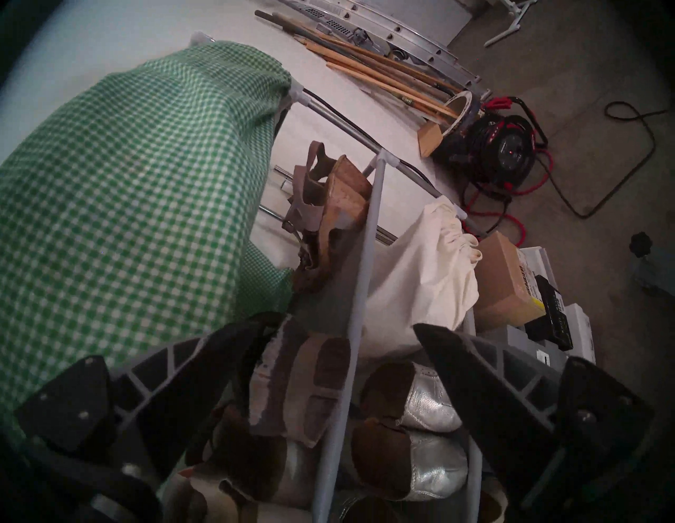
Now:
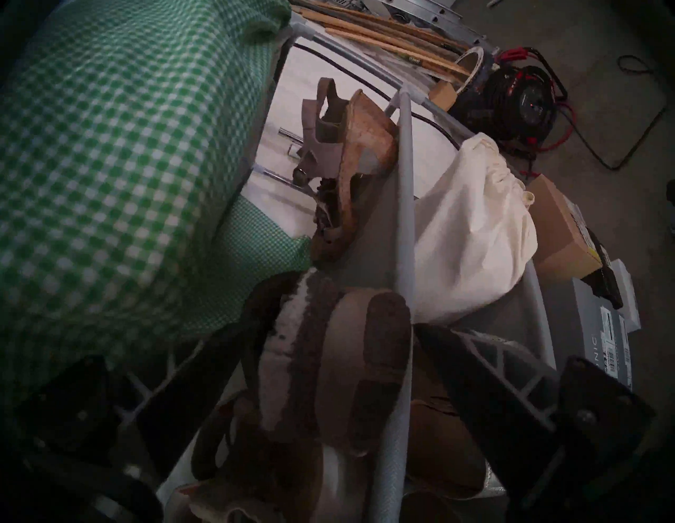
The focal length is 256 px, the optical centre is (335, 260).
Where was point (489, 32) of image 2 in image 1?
[483, 73]
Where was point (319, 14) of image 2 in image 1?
[322, 47]
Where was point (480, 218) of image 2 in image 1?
[429, 272]
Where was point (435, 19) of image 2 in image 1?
[431, 59]
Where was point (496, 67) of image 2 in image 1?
[481, 113]
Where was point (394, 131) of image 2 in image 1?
[368, 194]
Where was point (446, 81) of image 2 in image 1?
[434, 122]
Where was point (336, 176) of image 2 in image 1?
[316, 229]
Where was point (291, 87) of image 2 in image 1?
[289, 123]
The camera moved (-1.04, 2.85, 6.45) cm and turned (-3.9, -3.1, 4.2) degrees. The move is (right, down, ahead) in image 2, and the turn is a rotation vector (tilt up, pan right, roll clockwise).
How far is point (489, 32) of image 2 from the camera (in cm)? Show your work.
In image 1: (483, 73)
Lens distortion: too large to triangulate
Depth by eye ≈ 150.8 cm
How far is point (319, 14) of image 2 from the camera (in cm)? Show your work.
In image 1: (322, 47)
Lens distortion: too large to triangulate
Depth by eye ≈ 116.4 cm
